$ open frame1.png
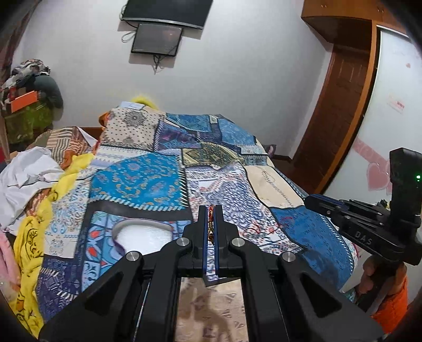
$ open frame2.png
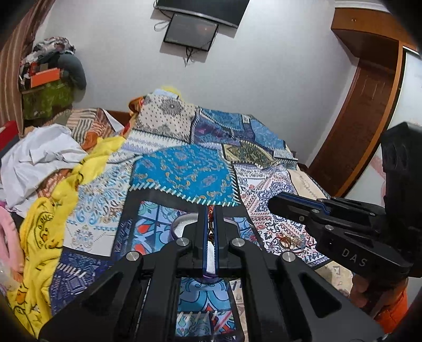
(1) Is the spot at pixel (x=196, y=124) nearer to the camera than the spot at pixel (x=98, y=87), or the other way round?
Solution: the spot at pixel (x=196, y=124)
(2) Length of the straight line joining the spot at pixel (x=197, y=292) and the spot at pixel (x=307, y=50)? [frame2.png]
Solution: 206 centimeters
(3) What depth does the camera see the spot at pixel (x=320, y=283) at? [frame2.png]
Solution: 4 centimeters
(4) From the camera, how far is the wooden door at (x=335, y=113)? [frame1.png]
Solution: 142 centimeters
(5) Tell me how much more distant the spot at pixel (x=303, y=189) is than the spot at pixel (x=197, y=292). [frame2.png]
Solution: 27 centimeters
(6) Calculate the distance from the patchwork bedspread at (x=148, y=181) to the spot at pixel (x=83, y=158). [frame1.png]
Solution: 34 centimeters
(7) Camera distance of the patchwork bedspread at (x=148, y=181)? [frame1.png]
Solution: 35 centimeters
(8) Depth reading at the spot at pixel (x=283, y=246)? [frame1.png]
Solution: 23 centimeters
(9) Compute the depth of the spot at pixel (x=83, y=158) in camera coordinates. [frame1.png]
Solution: 45 centimeters
